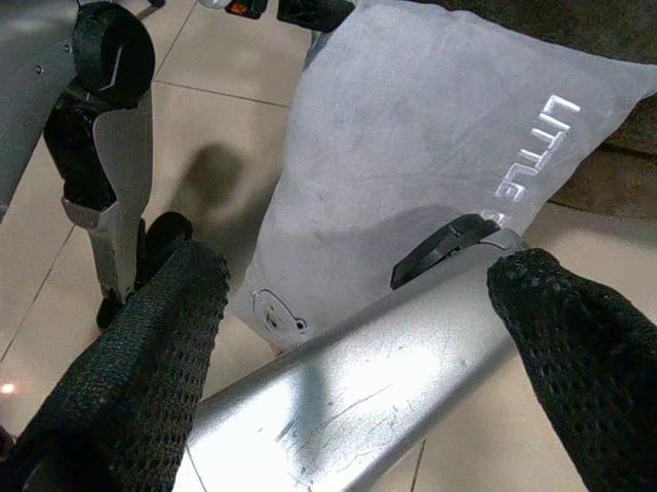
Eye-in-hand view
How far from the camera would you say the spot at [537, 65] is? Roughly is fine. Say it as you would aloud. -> twenty-six centimetres
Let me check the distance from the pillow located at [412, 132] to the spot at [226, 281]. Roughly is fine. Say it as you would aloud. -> twenty-three centimetres
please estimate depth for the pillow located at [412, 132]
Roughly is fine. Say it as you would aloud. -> twenty-nine centimetres
